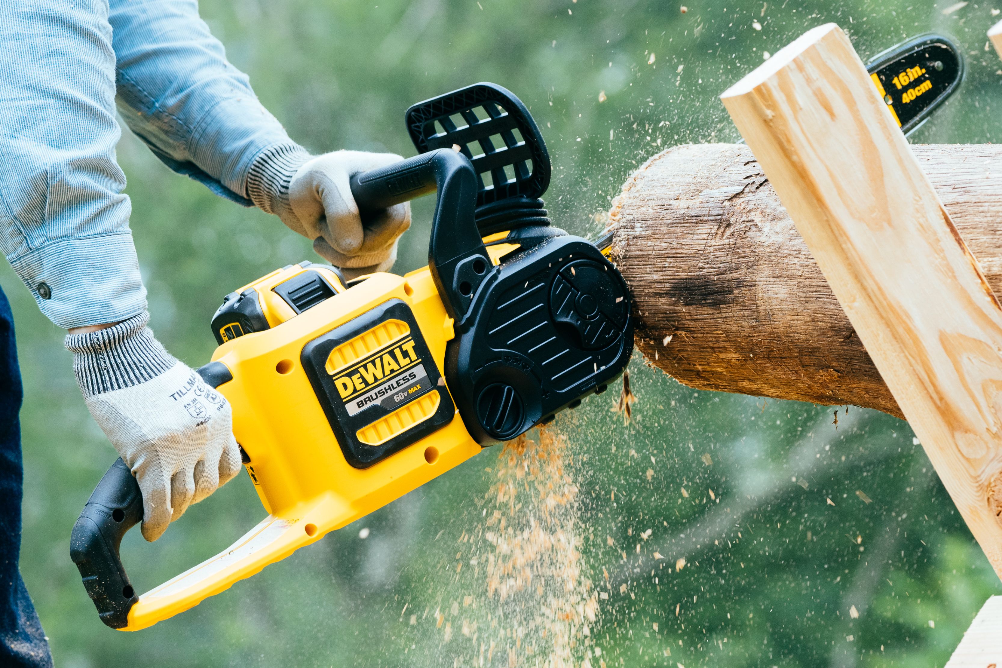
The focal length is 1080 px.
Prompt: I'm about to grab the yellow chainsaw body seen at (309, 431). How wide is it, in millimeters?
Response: 196 millimeters wide.

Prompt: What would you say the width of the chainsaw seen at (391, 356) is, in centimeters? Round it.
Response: 21 centimeters, roughly.

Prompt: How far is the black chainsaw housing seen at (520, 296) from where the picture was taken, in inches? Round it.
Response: I'd say 35 inches.

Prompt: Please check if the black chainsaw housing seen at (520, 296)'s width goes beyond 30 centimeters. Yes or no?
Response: No

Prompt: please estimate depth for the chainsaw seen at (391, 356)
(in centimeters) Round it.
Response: Estimated at 88 centimeters.

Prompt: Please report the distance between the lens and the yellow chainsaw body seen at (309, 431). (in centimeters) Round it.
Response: It's roughly 86 centimeters from the lens.

